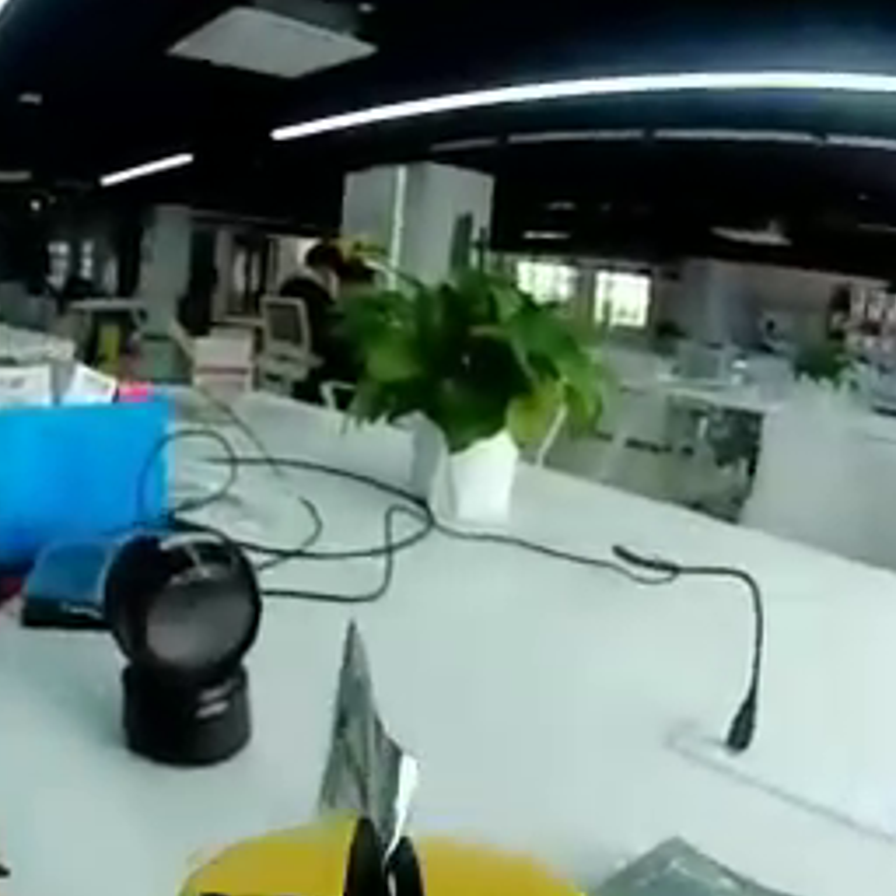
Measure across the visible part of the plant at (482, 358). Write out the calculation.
True size: about 26.9 cm
Endpoints: (361, 370), (584, 349)
Apparent size = sqrt((584 - 361)^2 + (370 - 349)^2) = 224 px
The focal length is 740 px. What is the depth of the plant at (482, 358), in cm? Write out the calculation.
Depth = focal length * true size / apparent size = 740 * 26.9 / 224 = 88.9 cm
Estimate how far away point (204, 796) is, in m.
0.376
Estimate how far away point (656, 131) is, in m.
4.427
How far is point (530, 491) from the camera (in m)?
1.103
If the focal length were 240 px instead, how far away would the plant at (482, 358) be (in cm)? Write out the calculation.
Depth = focal length * true size / apparent size = 240 * 26.9 / 224 = 28.8 cm
